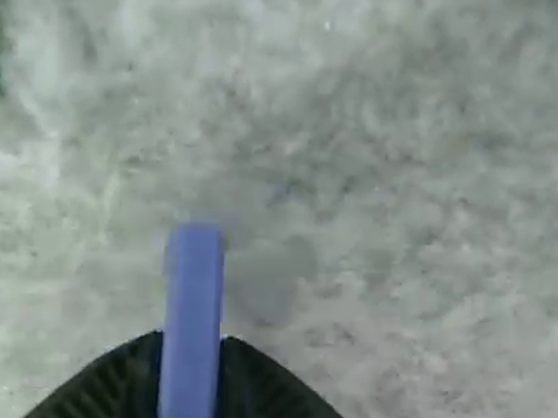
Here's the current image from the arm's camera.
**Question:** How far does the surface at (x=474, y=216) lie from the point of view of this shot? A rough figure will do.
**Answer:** 13 centimetres.

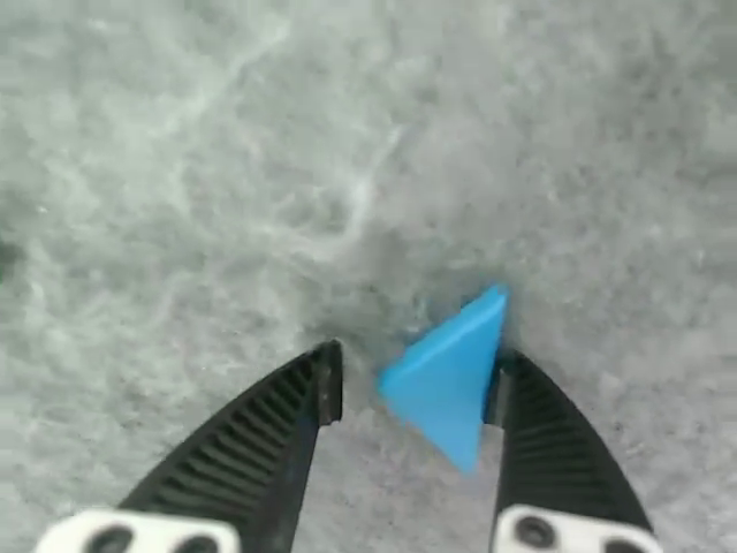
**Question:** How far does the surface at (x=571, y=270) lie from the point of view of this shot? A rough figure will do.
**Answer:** 11 centimetres.

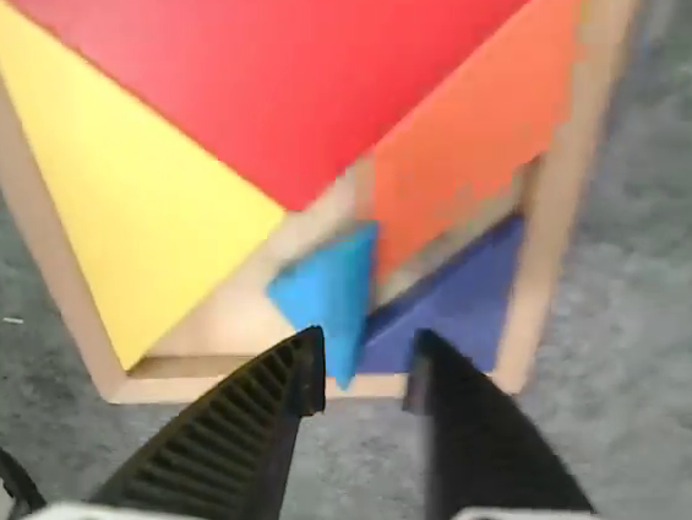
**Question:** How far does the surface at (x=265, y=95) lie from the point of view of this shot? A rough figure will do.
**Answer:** 11 centimetres.

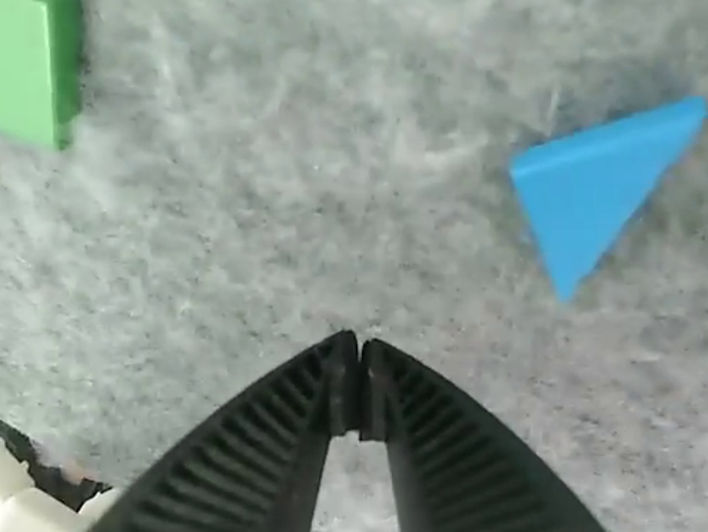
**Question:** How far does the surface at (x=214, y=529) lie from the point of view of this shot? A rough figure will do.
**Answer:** 8 centimetres.

